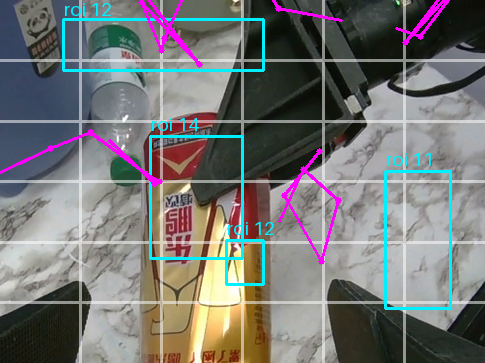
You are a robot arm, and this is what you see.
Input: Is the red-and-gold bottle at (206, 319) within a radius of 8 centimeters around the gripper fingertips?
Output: Yes
